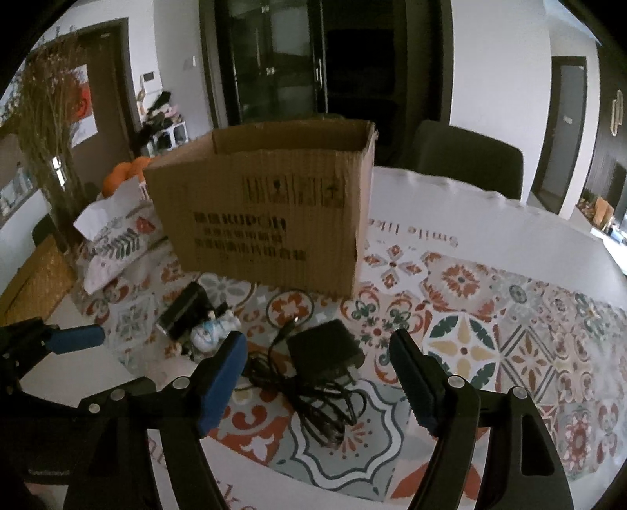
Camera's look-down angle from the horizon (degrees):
41
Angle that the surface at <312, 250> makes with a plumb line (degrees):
2
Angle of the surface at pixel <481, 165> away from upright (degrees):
25
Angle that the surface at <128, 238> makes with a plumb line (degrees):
38
